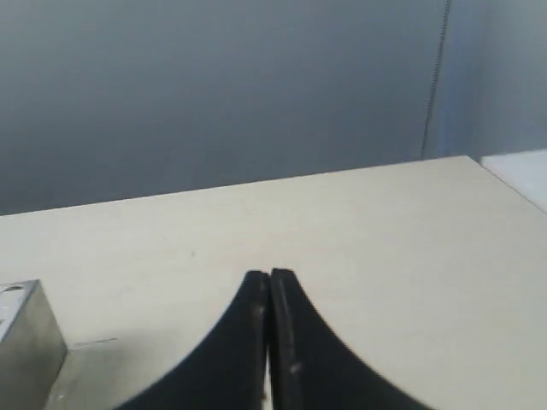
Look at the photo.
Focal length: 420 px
**Question:** Can you tell if the point at (367, 227) is closer to the camera than the rack at (26, 328)? Reply YES or NO.
**Answer:** NO.

**Question:** Can you tell if the point at (517, 202) is closer to the camera than the point at (342, 47)? Reply YES or NO.
**Answer:** YES.

**Question:** Give the depth of the point at (422, 78) relative to the camera.
**Answer:** 90.8cm.

**Question:** Straight-line distance, the point at (517, 202) to the point at (456, 118)?
**Answer:** 44.8cm.

